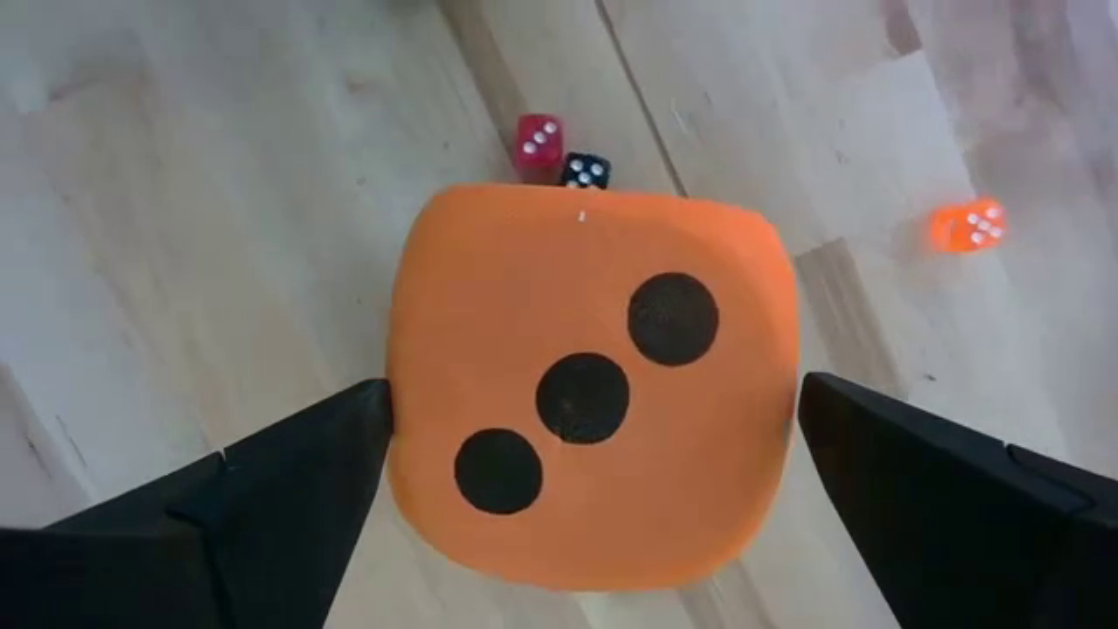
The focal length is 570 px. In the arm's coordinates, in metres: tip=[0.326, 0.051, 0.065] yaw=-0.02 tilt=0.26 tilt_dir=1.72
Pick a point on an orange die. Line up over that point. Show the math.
Orange die: at (594, 411)
Going straight down, the gripper lands at: (612, 409)
Offset right in the picture ~ -0.004 m
Offset up in the picture ~ 0.001 m
Picture right, in the arm's axes = (cos(yaw), sin(yaw)) = (cos(-0.02), sin(-0.02)) = (1.000, -0.020)
Picture up, in the arm's axes = (-sin(yaw), cos(yaw)) = (0.020, 1.000)
Move = offset right * picture right + offset up * picture up = -0.004 * (1.000, -0.020) + 0.001 * (0.020, 1.000) = (-0.004, 0.001) m
Target = tip + move = (0.326, 0.051) + (-0.004, 0.001) = (0.322, 0.052) m
Distance to move = sqrt((-0.004)**2 + 0.001**2) = 0.004 m
Lined up before moving (within 0.02 m)? 0.004 < 0.02, so yes
